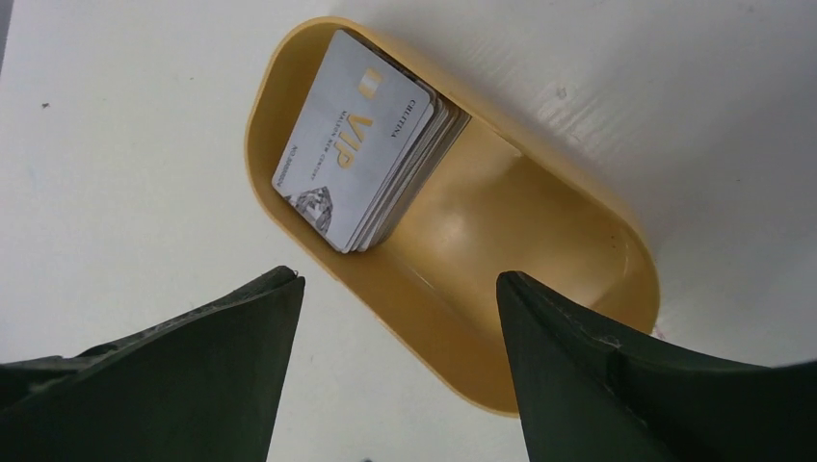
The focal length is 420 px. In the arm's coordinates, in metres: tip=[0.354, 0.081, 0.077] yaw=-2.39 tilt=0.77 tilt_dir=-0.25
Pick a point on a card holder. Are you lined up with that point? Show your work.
Card holder: at (509, 212)
Where the gripper would land, going straight down: (462, 237)
Offset right in the image ≈ 0.022 m
Offset up in the image ≈ 0.015 m
Image right, in the arm's axes = (cos(yaw), sin(yaw)) = (cos(-2.39), sin(-2.39)) = (-0.731, -0.683)
Image up, in the arm's axes = (-sin(yaw), cos(yaw)) = (0.683, -0.731)
Move = offset right × image right + offset up × image up = 0.022 × (-0.731, -0.683) + 0.015 × (0.683, -0.731) = (-0.006, -0.026) m
Target = tip + move = (0.354, 0.081) + (-0.006, -0.026) = (0.348, 0.055) m
Distance to move = √((-0.006)² + (-0.026)²) = 0.027 m
Lined up (within 0.02 m)? 0.027 ≥ 0.02, so no
